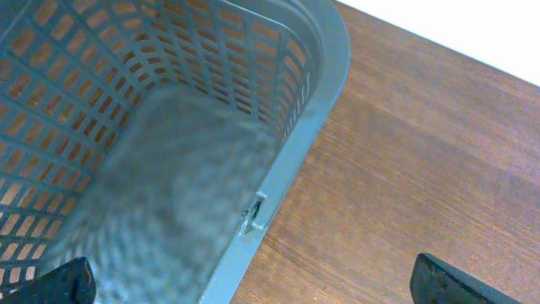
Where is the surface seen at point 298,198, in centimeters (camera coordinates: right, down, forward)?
(4.1, 7.0, 48.1)

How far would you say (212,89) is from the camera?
1.531 feet

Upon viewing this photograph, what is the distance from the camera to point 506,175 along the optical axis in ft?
1.566

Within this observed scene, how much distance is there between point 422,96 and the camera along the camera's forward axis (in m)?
0.518

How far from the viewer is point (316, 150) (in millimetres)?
501

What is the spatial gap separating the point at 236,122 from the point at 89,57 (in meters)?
0.209

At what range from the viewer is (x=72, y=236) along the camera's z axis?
446 mm

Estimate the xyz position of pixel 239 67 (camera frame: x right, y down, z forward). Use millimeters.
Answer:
(-34, -94, 362)

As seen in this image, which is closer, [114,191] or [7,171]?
[7,171]

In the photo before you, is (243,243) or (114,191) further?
(114,191)

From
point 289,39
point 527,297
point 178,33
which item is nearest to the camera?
point 289,39

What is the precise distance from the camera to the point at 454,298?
77 mm

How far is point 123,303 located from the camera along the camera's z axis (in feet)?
1.377

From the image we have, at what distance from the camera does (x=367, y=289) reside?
0.442 m

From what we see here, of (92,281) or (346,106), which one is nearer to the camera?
(92,281)

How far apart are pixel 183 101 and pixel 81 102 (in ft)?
0.508

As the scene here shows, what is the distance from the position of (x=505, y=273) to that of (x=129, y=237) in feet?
1.694

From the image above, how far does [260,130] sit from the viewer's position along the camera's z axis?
18.80 inches

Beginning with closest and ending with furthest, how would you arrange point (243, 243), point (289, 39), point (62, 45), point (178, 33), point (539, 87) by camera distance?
point (243, 243)
point (289, 39)
point (62, 45)
point (178, 33)
point (539, 87)

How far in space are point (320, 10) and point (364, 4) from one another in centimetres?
37.7

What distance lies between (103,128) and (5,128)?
0.154 m

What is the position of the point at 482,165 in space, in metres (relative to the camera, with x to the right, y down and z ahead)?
(0.310, 0.021, 0.483)
